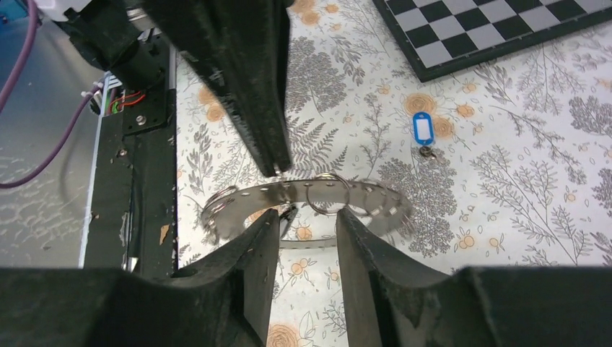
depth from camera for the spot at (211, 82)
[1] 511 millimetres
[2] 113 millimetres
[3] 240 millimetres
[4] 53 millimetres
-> [2]
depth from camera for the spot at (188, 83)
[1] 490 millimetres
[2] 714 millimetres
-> [1]
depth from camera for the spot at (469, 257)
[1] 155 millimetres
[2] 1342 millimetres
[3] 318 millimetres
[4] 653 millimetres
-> [3]
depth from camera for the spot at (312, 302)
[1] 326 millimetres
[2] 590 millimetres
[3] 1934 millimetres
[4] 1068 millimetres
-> [1]
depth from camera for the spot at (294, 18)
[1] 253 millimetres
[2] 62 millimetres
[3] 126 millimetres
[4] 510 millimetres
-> [4]
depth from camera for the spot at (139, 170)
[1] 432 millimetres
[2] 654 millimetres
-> [1]
